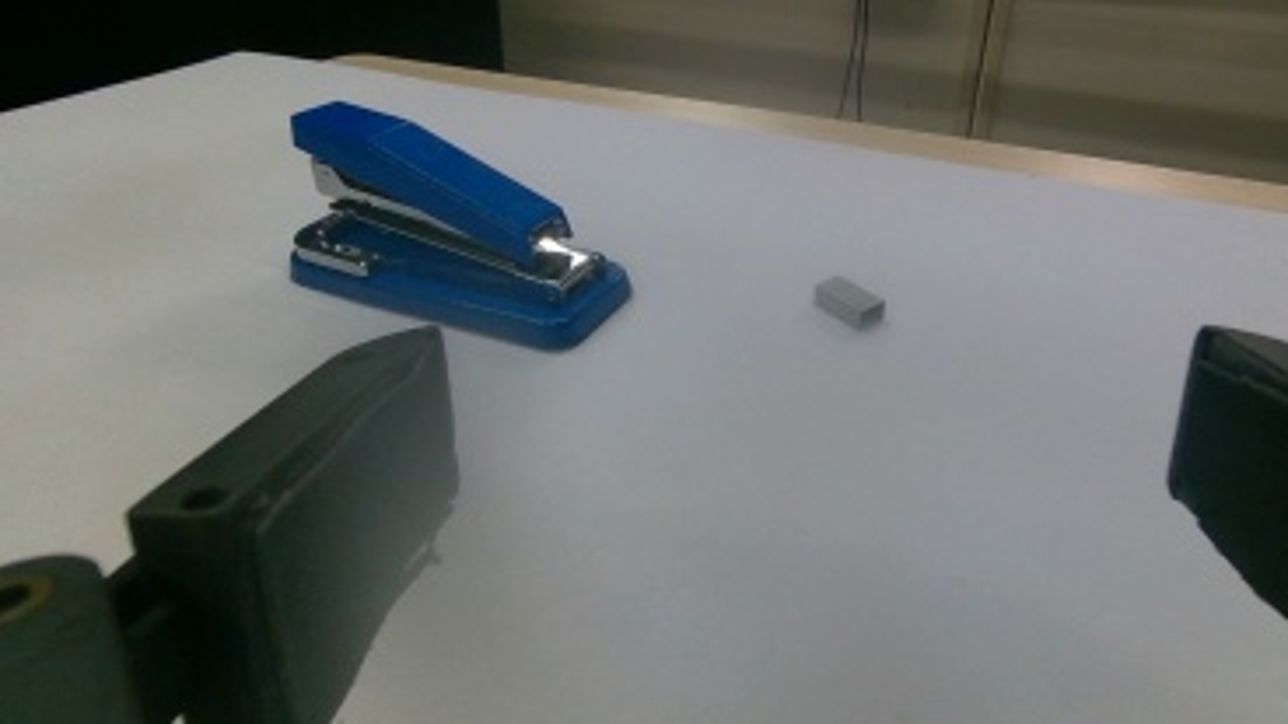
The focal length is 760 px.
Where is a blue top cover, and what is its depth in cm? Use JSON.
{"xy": [400, 162], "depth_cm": 26.6}
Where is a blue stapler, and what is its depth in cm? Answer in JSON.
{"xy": [439, 246], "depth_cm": 27.7}
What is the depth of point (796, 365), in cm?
25.0
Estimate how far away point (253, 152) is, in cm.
41.3
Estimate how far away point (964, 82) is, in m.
1.44
